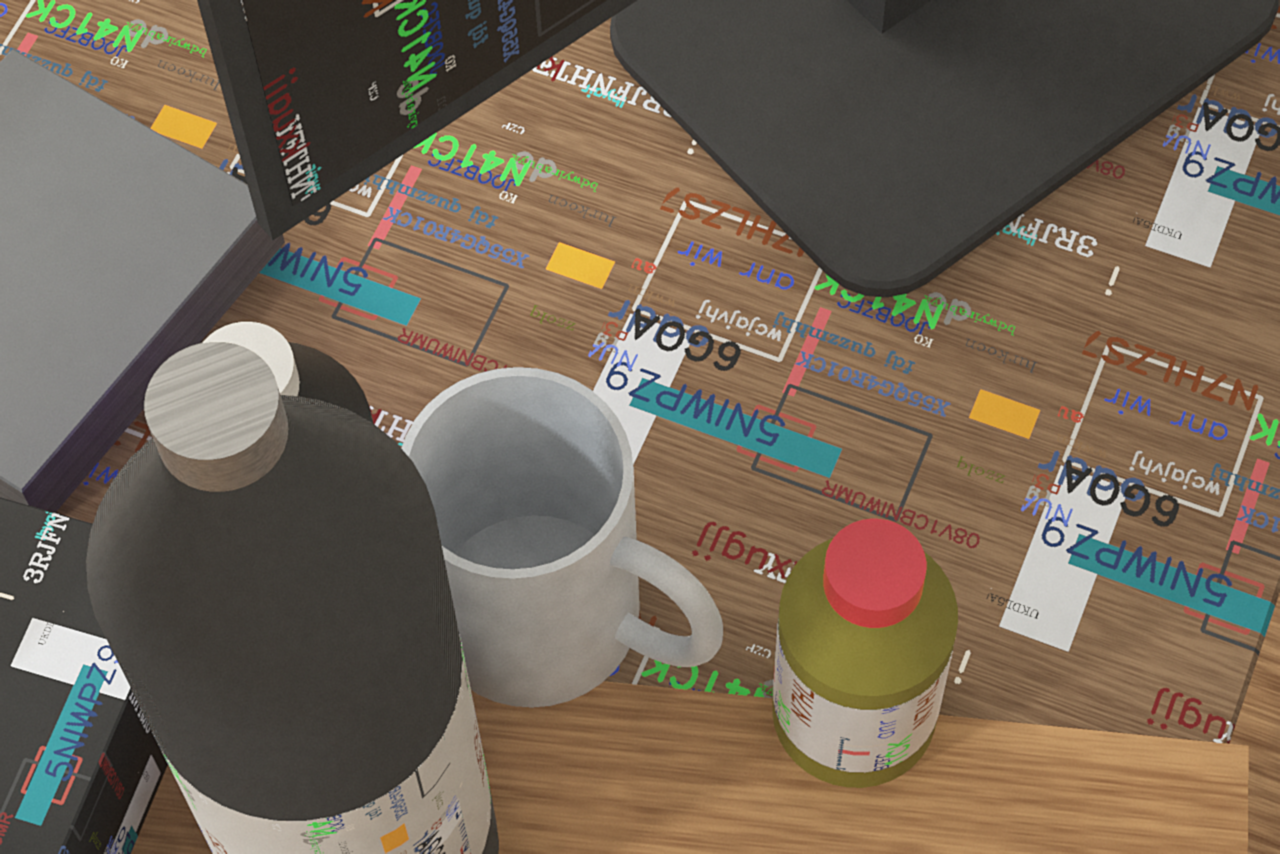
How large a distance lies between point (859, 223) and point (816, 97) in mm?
58

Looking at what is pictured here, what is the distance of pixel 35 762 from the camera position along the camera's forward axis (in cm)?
80.7

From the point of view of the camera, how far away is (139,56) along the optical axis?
39.86 inches

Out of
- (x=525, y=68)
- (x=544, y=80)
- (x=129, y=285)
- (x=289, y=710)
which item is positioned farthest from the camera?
(x=544, y=80)

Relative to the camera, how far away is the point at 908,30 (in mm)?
999

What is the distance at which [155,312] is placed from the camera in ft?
3.028

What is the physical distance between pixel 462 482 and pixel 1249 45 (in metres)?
0.357

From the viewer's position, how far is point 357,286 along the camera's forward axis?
0.962 meters

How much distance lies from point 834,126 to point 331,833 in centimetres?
38.0

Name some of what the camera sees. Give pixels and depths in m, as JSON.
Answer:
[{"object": "bottle", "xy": [862, 655], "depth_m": 0.789}]

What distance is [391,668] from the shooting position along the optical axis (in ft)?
2.124

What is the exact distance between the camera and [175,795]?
871 millimetres

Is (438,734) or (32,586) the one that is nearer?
(438,734)

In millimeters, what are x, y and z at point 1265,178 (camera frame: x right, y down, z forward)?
(233, -93, 977)

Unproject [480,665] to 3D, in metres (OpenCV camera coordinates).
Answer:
(-0.052, 0.078, 0.860)

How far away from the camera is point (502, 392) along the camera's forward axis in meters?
0.832

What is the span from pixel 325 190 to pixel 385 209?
6.98 inches

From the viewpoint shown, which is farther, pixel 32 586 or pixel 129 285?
pixel 129 285
